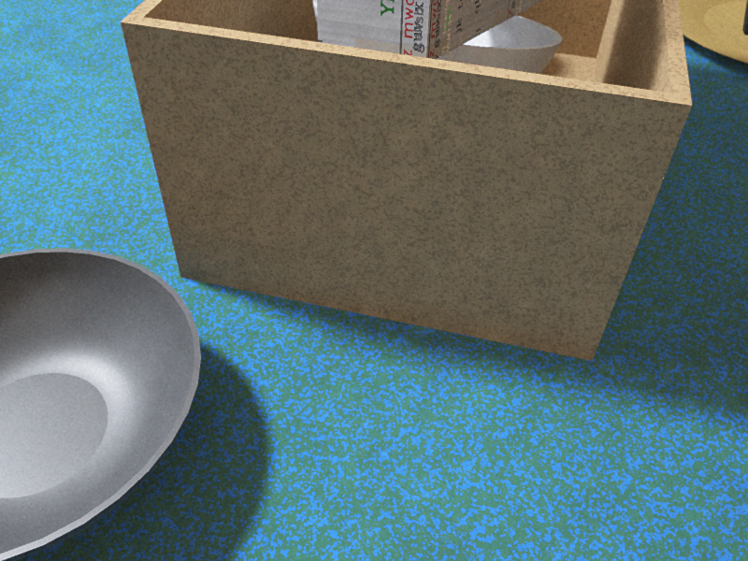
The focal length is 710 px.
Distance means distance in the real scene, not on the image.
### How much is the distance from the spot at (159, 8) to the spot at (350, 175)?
Approximately 0.125 m.

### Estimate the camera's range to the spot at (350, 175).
The spot at (350, 175) sits about 0.363 m away.

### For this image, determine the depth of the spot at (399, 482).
It's 0.356 m away.

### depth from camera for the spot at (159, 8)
About 0.351 m from the camera.

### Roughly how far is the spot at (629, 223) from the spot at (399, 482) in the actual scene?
Around 0.171 m, point to point.

